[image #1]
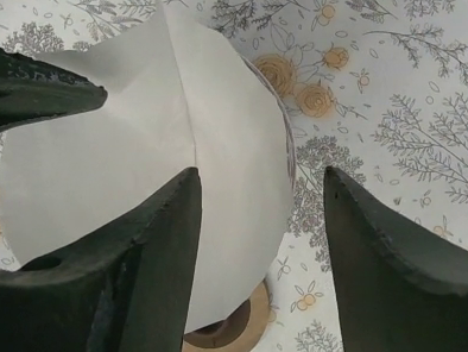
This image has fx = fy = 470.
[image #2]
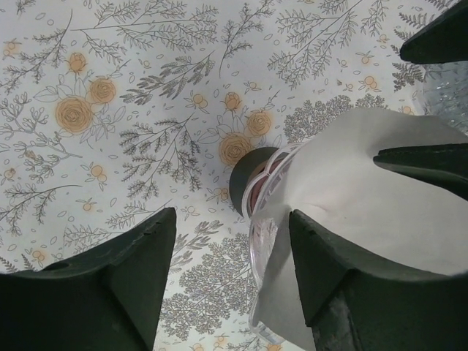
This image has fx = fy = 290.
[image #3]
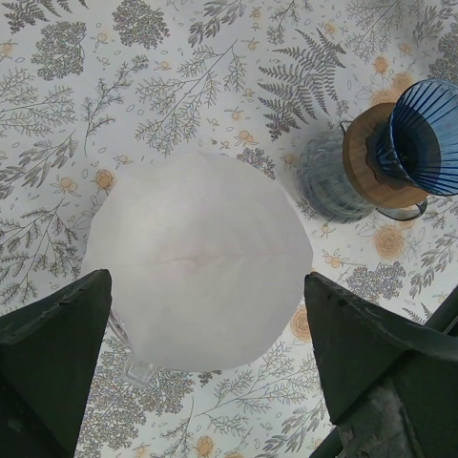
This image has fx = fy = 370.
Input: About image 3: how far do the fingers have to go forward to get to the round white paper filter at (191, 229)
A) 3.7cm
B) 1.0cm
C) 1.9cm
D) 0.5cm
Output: A
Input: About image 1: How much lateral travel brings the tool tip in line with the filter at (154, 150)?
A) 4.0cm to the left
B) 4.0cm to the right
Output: A
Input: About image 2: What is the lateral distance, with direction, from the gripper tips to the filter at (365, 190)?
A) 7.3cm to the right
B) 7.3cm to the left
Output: A
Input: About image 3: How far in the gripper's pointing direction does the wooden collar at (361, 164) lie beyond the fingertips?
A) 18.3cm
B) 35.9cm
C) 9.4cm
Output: A
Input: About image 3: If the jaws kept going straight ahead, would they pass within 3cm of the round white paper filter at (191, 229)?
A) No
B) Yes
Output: B
